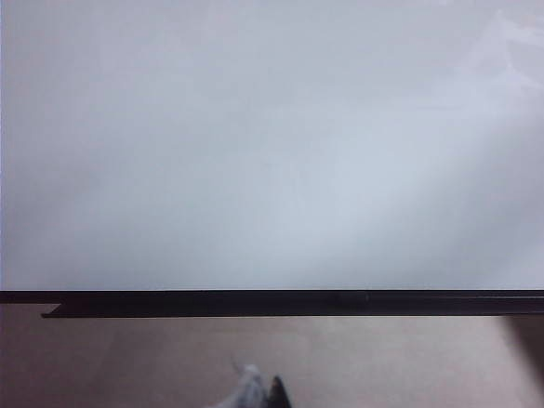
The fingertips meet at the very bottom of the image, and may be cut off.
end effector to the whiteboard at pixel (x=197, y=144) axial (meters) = 0.305
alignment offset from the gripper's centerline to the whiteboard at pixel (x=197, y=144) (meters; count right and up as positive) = (-0.092, -0.043)
